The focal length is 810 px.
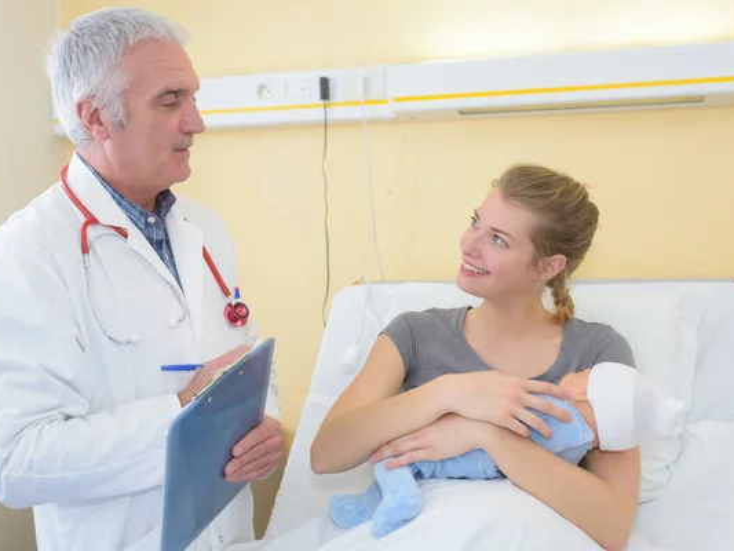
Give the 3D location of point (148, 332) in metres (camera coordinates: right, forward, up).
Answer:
(-0.40, 1.49, -0.10)

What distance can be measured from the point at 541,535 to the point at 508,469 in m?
0.19

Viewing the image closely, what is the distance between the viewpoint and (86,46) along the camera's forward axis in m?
1.44

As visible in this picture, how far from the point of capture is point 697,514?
163 centimetres

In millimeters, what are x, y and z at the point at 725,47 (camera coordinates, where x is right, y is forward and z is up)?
(889, 2004, 566)

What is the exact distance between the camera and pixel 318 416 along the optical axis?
6.40 ft

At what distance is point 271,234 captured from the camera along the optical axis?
2514 millimetres

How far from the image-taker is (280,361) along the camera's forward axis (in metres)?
2.55

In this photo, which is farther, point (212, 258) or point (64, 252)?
point (212, 258)

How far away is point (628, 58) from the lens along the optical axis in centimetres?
206

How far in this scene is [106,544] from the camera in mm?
1426

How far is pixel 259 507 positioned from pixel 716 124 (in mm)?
1736

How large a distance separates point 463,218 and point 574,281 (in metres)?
0.40

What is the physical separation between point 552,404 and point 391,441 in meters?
0.32

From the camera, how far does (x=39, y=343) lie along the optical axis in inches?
51.7

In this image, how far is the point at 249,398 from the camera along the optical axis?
1.45 m

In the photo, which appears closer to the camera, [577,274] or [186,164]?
[186,164]

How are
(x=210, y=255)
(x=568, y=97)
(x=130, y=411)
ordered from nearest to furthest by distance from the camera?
(x=130, y=411) < (x=210, y=255) < (x=568, y=97)

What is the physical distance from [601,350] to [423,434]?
444 millimetres

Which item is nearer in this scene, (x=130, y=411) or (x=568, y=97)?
(x=130, y=411)

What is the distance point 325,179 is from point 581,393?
46.9 inches

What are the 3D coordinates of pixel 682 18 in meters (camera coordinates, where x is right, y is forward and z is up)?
(0.83, 2.11, 0.67)

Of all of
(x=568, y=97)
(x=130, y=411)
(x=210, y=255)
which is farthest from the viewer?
(x=568, y=97)
